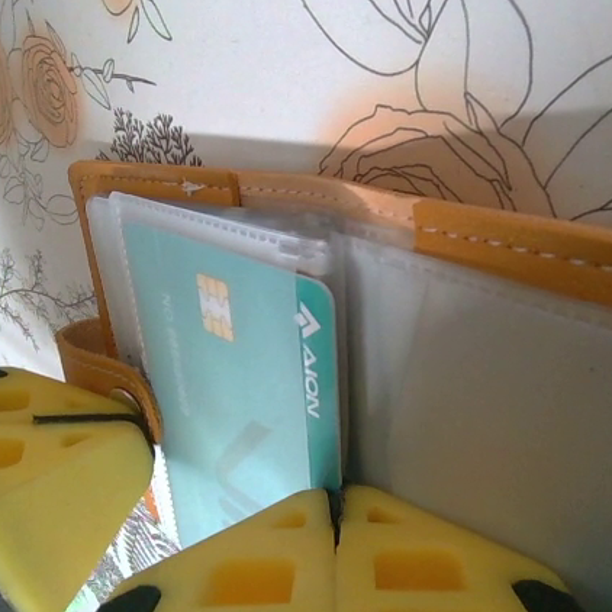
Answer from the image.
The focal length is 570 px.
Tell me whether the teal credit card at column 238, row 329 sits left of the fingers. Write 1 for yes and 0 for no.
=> 1
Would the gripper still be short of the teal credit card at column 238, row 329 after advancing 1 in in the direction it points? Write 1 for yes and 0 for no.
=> 0
